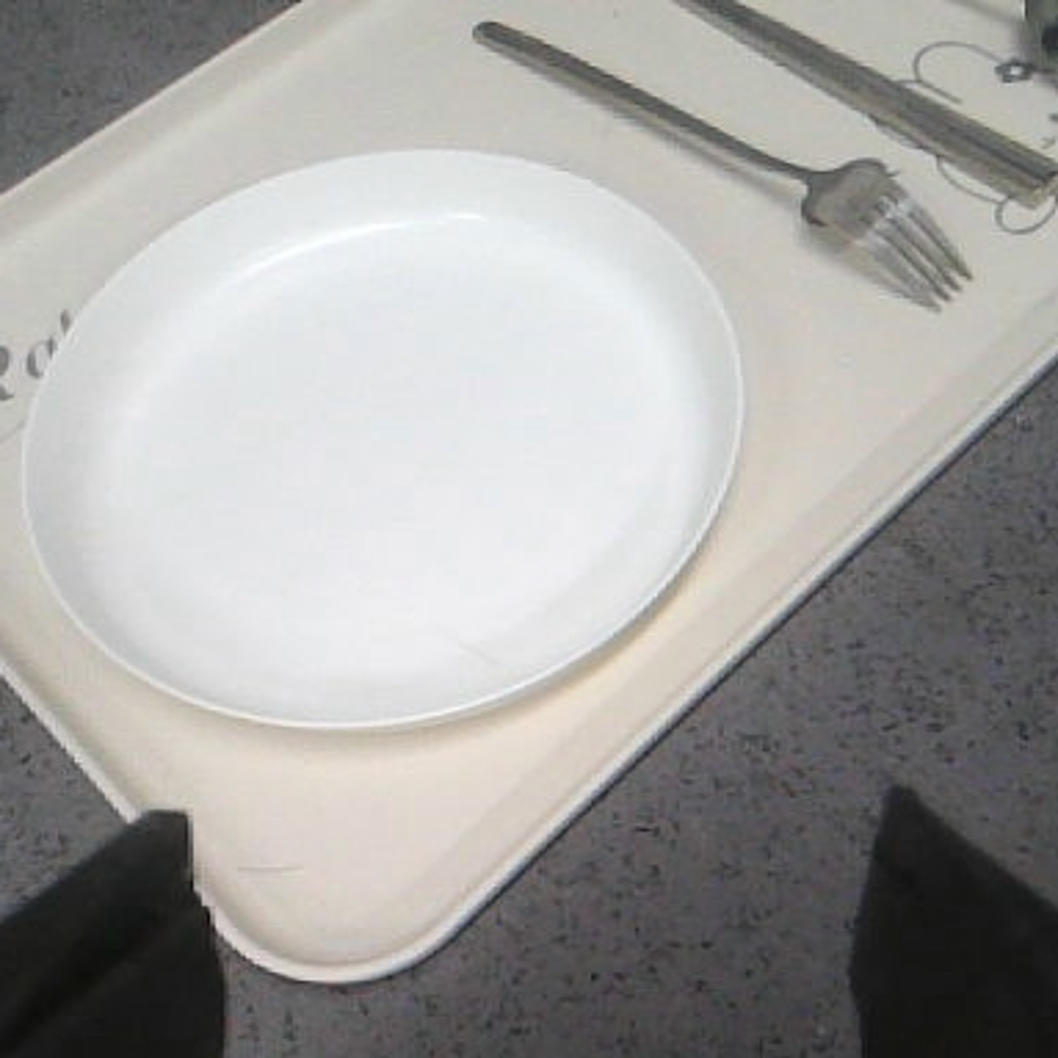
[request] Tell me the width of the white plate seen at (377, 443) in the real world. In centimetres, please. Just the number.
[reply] 18.6
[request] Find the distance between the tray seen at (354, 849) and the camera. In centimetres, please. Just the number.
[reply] 30.6
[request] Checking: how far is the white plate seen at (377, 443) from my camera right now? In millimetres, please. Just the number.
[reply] 365
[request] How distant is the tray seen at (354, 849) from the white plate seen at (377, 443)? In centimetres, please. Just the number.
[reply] 11.5
